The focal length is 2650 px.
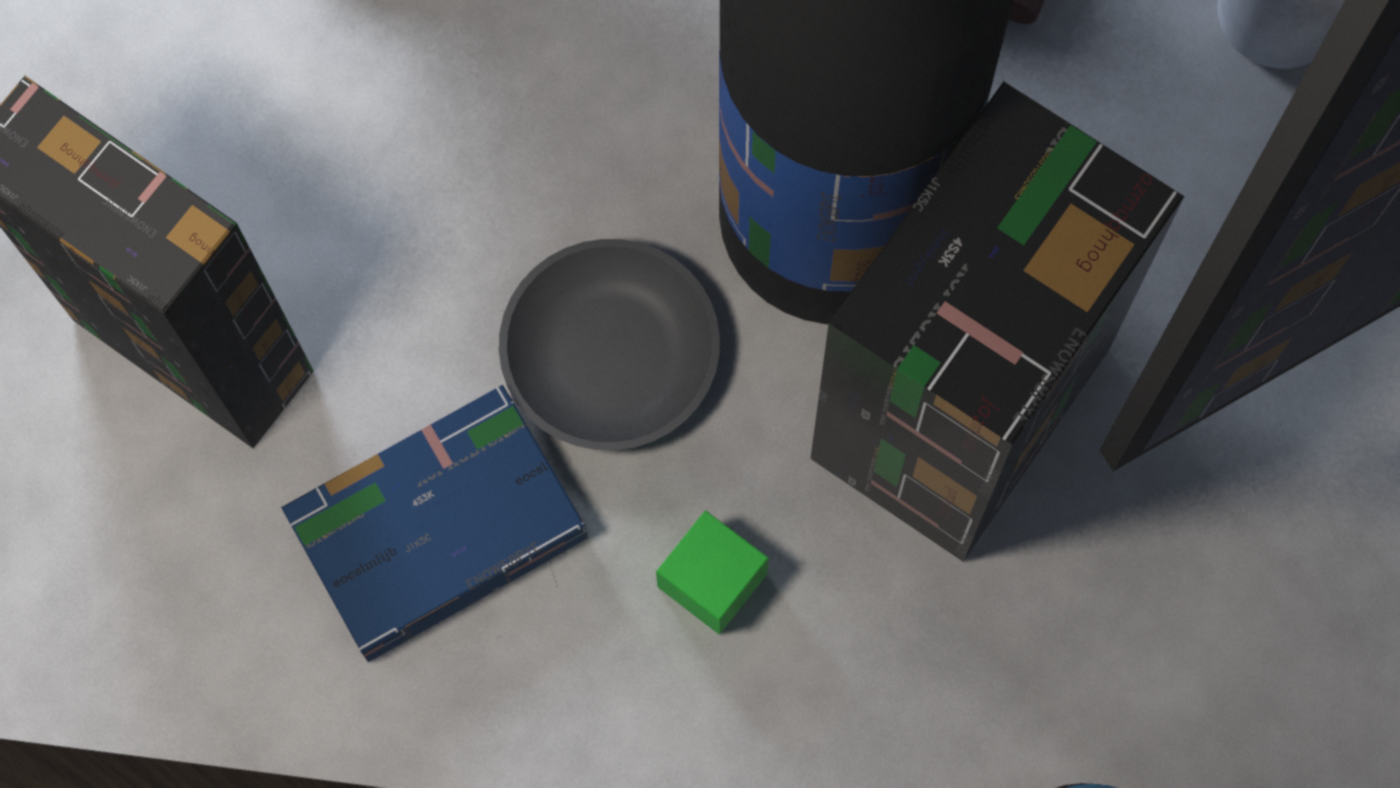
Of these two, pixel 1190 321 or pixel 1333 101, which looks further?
pixel 1190 321

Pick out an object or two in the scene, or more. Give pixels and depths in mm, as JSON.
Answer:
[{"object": "cube", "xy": [712, 572], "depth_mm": 923}, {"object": "box", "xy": [985, 318], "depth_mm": 803}]

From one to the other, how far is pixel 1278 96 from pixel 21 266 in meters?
0.475

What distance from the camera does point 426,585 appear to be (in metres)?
0.929

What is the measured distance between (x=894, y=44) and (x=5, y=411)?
39.6 centimetres

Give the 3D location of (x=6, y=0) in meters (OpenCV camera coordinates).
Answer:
(-0.265, -0.151, 1.015)

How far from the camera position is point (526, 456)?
94.2cm

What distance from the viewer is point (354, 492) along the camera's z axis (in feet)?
3.080

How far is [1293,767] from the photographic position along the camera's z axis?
36.68 inches

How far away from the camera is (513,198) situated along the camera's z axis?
99.2 centimetres

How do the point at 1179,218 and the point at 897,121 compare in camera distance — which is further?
the point at 1179,218

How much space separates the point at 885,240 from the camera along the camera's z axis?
891 millimetres

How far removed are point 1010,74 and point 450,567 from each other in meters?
0.284

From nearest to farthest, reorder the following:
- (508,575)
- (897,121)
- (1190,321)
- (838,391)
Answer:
1. (1190,321)
2. (897,121)
3. (838,391)
4. (508,575)

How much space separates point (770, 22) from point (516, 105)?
265 mm

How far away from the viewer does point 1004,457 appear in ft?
2.655

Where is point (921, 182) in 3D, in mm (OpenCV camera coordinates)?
(71, -68, 848)

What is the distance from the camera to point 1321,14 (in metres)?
0.938
